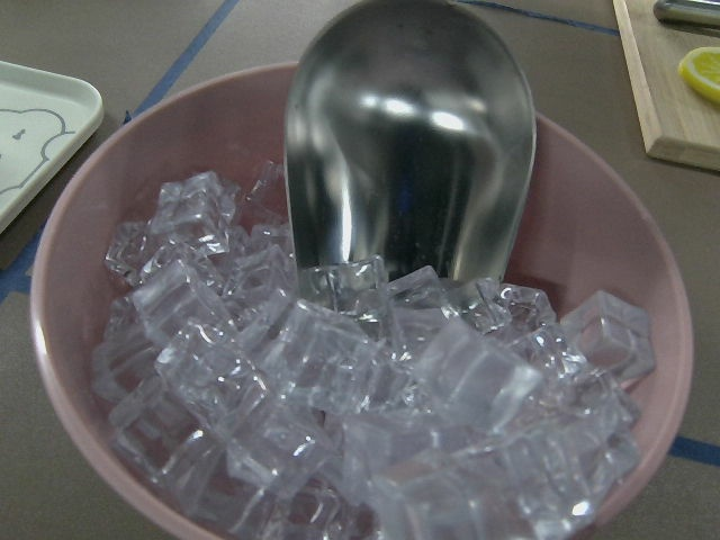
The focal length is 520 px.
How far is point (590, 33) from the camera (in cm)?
47.2
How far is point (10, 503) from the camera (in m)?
0.20
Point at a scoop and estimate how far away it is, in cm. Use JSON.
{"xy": [411, 113], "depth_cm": 20.0}
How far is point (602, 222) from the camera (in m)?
0.20
